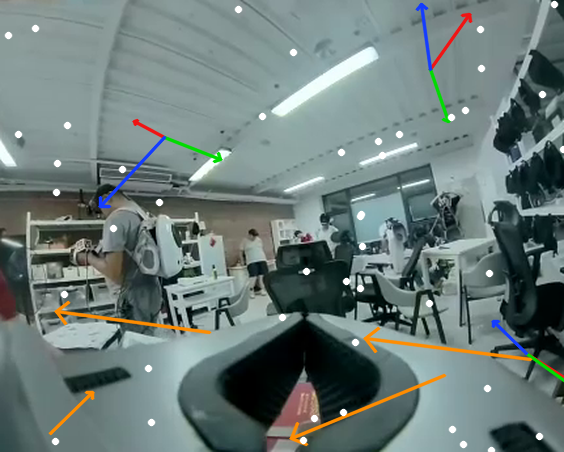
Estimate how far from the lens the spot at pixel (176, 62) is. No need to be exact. Around 1.5 m
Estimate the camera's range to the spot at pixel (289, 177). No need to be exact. Around 4.5 m
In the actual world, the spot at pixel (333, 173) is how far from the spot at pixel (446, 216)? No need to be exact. Around 2.7 m
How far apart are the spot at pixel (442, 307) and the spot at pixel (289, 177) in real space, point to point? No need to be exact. Around 3.9 m
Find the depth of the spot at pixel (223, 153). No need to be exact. Around 2.7 m
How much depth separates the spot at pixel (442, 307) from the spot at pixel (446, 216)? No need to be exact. Around 2.0 m
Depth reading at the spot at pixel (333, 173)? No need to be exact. Around 4.5 m
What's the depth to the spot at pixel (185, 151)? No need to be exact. Around 3.2 m
